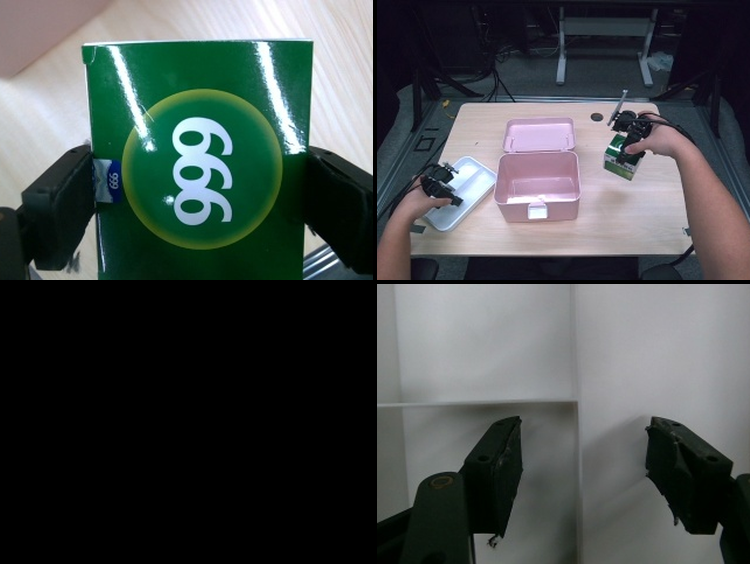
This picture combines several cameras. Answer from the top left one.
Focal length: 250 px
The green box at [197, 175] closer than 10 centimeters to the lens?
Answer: Yes
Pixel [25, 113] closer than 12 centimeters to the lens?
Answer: No
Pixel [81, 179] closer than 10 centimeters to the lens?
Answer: Yes
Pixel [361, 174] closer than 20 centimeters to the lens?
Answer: Yes
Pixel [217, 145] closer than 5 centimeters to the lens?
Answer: No
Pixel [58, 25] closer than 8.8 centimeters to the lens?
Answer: No
